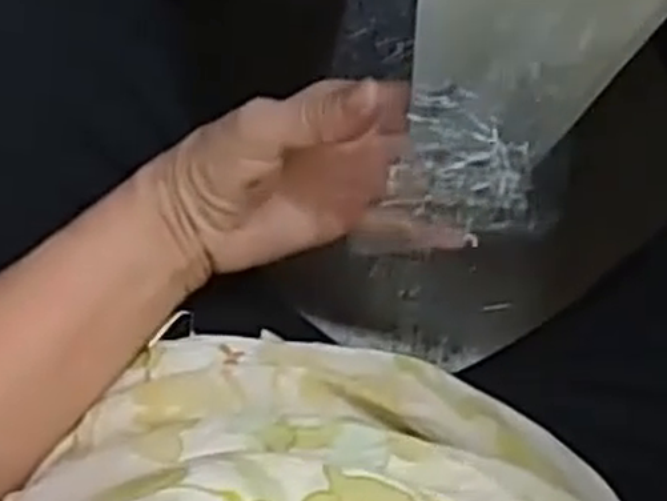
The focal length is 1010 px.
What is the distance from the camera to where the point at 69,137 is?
18.49 inches

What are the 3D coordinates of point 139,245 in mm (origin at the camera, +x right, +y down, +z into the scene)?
(-76, -3, 418)

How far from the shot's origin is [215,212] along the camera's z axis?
1.390 ft

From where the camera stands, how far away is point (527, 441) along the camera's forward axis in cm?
42.6

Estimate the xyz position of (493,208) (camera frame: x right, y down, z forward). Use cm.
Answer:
(7.2, -1.9, 44.5)

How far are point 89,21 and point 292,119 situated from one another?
0.135 meters

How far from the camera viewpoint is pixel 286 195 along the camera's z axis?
44.4 centimetres

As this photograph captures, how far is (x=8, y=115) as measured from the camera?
0.460m

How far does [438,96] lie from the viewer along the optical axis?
0.420 m

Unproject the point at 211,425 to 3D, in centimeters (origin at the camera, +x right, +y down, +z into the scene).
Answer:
(-4.2, 6.2, 38.0)

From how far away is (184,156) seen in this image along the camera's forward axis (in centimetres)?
42.2

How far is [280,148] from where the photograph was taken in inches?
15.76

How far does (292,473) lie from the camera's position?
0.319 meters
